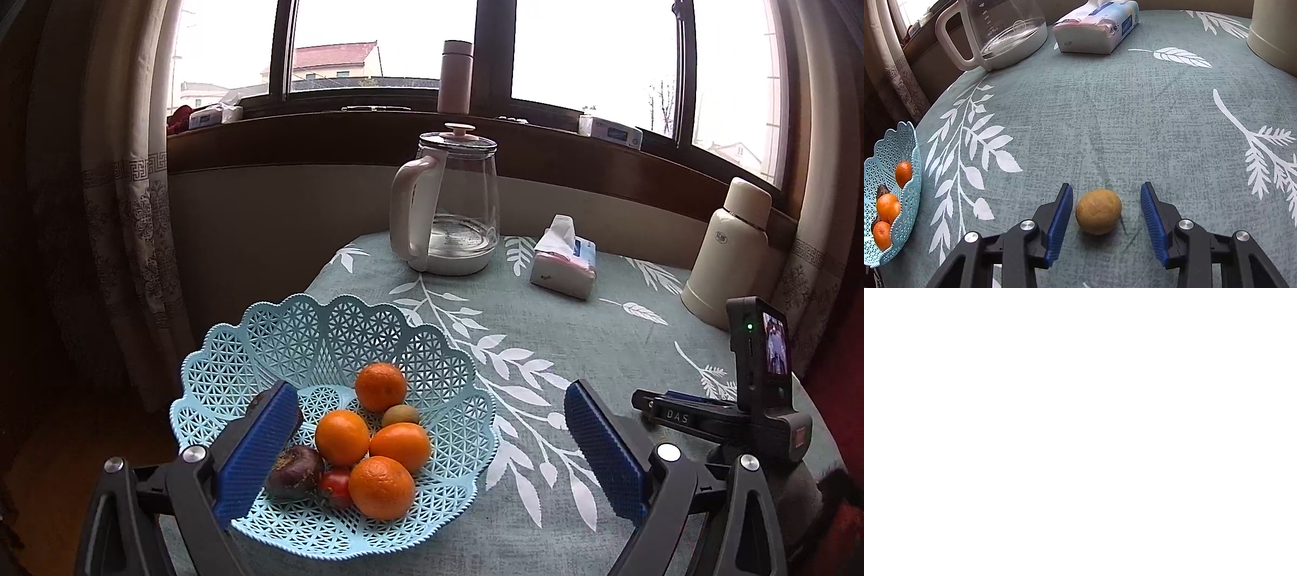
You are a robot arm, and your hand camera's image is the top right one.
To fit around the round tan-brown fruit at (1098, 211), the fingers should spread 27 mm.
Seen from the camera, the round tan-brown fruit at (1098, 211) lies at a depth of 104 mm.
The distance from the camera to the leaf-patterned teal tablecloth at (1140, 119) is 164 mm.
